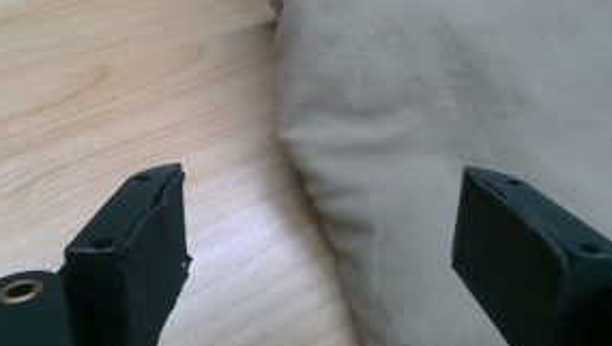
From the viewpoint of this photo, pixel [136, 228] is 2.9 inches away.
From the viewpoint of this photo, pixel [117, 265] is 2.6 inches away.
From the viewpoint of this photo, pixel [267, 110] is 7.6 inches away.
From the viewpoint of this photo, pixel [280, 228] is 6.4 inches away.
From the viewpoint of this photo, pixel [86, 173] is 6.4 inches away.
